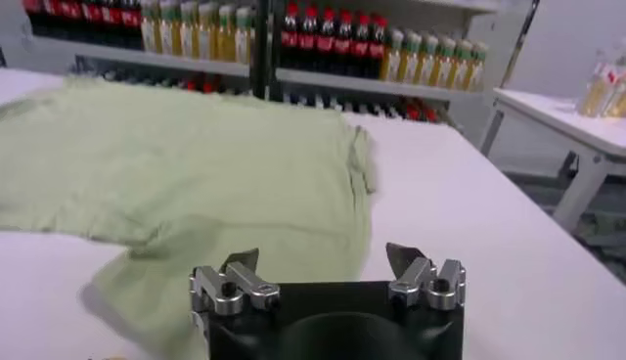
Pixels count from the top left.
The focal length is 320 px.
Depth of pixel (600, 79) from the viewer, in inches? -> 36.7 inches
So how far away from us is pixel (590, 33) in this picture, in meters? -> 1.811 meters
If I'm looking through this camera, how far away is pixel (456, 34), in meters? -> 1.264 meters
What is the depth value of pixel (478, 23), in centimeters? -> 126.3 centimeters
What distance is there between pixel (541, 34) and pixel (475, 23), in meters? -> 0.851 meters
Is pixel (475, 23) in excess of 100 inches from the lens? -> no
